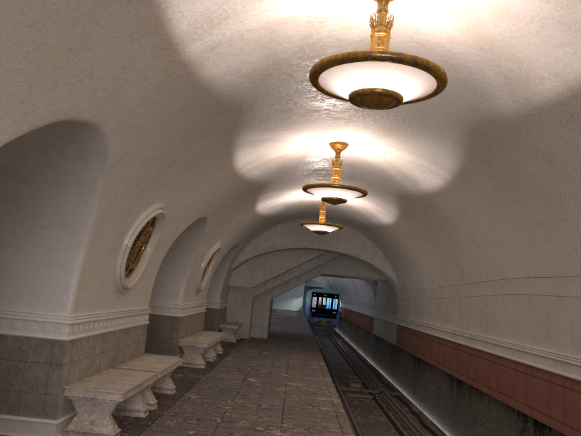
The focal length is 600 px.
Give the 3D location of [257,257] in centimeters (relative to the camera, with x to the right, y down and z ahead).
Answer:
(-107, 128, 1955)

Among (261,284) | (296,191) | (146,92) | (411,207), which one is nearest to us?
(146,92)

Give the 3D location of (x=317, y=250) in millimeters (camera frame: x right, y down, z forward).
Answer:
(886, 1053, 19451)

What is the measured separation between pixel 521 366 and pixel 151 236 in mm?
5579

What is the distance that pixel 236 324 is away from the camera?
1866 cm

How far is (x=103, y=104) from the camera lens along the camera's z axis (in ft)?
15.4

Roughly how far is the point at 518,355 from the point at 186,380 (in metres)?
5.36

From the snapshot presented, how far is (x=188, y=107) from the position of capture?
5.94 meters

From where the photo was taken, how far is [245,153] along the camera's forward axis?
874 centimetres

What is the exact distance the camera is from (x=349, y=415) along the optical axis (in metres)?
13.1

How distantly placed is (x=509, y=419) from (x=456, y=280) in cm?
324

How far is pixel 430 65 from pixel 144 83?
2309mm

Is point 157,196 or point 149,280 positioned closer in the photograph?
point 157,196

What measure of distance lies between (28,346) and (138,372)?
172 centimetres

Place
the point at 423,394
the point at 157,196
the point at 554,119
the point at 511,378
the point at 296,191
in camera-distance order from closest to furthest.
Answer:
1. the point at 554,119
2. the point at 157,196
3. the point at 511,378
4. the point at 296,191
5. the point at 423,394

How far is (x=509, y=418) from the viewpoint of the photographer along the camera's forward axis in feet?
30.2

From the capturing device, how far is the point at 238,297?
66.1 ft

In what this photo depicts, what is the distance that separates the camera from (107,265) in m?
6.89

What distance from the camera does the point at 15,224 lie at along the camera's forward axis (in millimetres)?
6031

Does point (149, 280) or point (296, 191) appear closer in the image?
point (149, 280)

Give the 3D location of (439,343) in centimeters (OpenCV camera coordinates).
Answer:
(336, 282, 1355)

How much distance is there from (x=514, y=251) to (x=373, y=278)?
42.4ft

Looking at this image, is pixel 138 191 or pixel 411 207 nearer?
pixel 138 191
